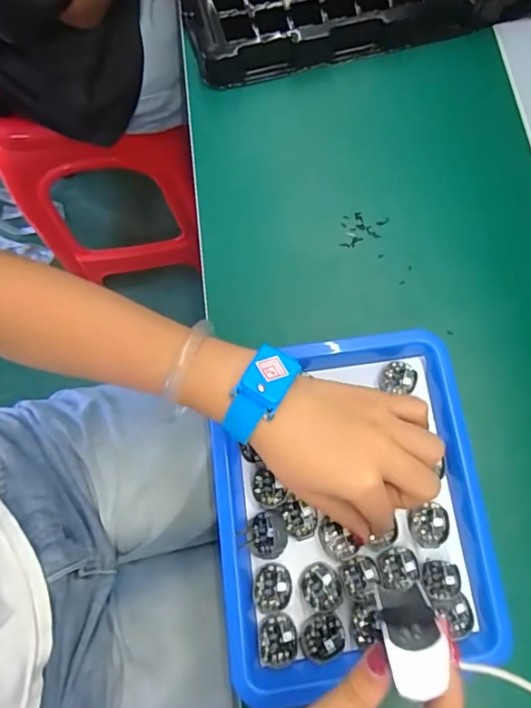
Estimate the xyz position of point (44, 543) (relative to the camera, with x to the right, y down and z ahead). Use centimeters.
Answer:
(-16.5, 14.1, 41.6)

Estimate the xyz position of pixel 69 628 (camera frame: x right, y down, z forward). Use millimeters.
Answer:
(-154, 216, 443)

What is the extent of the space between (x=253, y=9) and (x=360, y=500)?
426 mm

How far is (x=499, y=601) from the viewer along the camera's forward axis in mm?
333

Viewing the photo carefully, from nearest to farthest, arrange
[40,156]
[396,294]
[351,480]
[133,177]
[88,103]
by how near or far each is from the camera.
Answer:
[351,480]
[396,294]
[88,103]
[40,156]
[133,177]

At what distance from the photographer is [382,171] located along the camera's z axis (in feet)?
1.400

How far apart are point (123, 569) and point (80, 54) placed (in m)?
0.567

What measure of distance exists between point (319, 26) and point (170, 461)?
41.7 cm

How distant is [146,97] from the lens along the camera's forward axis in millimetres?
647

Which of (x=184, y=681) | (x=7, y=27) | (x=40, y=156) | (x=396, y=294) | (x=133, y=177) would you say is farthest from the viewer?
(x=133, y=177)

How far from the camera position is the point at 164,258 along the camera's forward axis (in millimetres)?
1033

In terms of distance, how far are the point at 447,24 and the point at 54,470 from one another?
540 mm

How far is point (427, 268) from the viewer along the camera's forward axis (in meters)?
0.403

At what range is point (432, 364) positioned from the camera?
37.2 cm

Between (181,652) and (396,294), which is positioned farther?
(181,652)

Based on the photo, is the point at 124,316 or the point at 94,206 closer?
the point at 124,316

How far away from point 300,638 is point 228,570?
0.063m

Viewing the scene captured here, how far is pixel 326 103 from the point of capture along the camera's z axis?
0.444 metres

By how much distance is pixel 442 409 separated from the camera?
1.229 ft

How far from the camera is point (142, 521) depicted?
0.503m

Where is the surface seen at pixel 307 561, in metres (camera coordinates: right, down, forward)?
(0.029, 0.138, 0.355)

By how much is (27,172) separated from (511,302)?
74.6 centimetres

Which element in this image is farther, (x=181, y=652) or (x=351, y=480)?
(x=181, y=652)
